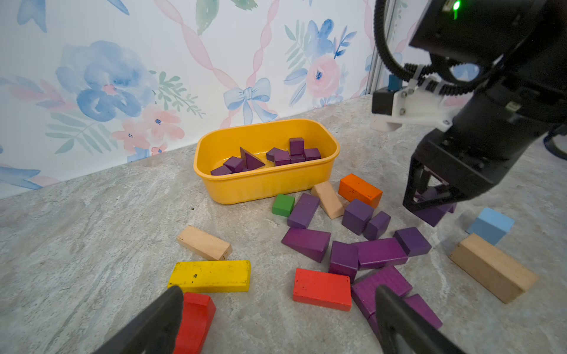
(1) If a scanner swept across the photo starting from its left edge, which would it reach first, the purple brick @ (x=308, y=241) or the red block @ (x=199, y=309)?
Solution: the red block
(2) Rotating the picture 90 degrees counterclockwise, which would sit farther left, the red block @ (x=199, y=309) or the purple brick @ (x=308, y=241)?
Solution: the purple brick
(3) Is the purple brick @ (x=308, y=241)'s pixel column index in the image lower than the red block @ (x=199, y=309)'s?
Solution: no
